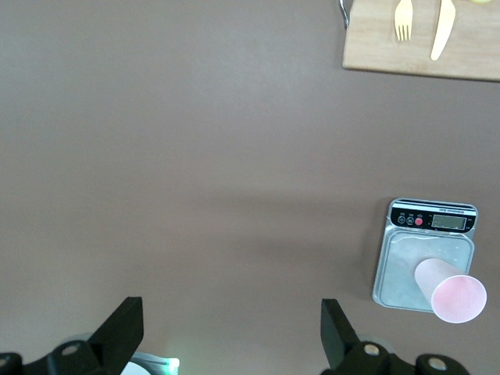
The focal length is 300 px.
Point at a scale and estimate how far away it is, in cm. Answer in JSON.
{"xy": [424, 230], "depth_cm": 51.3}
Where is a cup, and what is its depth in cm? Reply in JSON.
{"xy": [457, 296], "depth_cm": 42.8}
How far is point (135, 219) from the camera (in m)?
0.57
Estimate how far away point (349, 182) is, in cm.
52.5
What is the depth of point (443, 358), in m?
0.10
